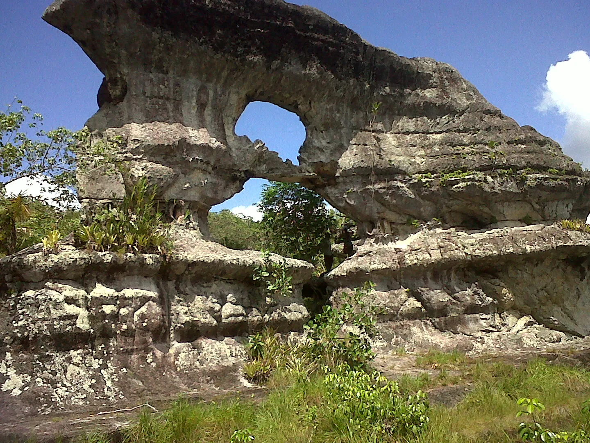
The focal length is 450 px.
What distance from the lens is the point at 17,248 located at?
837 centimetres

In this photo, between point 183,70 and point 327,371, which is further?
point 183,70

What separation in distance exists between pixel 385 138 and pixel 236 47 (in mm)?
4923

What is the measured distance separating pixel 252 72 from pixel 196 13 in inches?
73.8

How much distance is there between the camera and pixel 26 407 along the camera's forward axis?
5684mm

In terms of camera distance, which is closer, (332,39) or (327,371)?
(327,371)

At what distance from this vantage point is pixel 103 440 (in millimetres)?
4223

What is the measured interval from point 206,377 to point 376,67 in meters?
9.72

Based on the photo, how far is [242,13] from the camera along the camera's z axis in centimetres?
1075

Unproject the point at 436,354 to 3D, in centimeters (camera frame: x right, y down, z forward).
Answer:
(303, 284, 972)

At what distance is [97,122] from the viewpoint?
33.7ft

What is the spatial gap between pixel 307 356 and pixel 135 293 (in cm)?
308

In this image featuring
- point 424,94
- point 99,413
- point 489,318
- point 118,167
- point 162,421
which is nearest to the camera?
point 162,421

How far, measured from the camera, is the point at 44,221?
9.18 meters

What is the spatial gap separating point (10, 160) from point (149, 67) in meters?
3.65

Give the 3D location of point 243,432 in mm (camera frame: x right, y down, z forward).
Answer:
(-493, 2019, 4352)

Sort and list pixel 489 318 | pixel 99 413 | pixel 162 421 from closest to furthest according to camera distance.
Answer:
pixel 162 421 → pixel 99 413 → pixel 489 318

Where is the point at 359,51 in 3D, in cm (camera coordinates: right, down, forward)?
(180, -472, 1262)

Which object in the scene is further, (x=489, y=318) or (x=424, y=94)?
(x=424, y=94)

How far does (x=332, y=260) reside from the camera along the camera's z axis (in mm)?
15773

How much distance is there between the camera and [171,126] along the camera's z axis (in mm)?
10430

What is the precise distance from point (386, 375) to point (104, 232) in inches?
213

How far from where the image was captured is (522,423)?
156 inches
